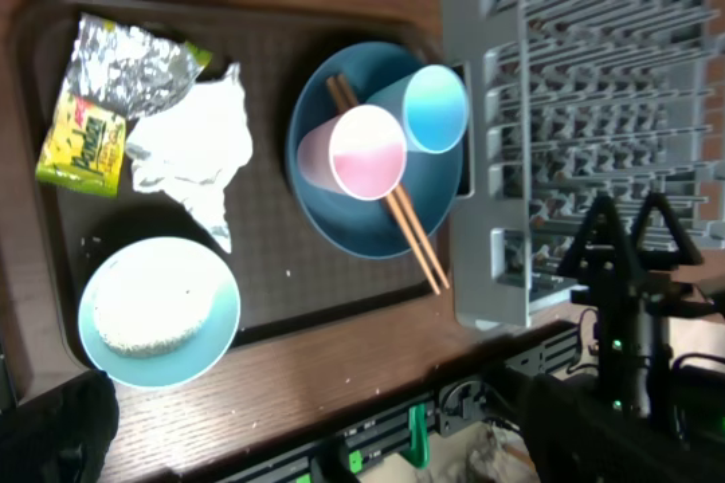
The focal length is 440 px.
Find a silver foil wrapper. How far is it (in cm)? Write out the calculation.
Pixel: (133, 71)
Endpoints: (115, 111), (145, 32)
Apparent span = sqrt((145 - 115)^2 + (111 - 32)^2) = 85 px
Real span ≈ 6.6 cm
Depth = focal length * real span / apparent span = 440 * 6.6 / 85 = 34.2 cm
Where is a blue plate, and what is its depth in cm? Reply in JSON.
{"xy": [355, 223], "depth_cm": 45.8}
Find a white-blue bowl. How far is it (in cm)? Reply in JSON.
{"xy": [169, 369], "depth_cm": 35.4}
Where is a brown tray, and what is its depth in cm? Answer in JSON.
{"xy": [339, 286], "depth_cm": 46.2}
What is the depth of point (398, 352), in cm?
51.5
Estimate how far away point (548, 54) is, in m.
0.550
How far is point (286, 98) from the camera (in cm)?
40.9
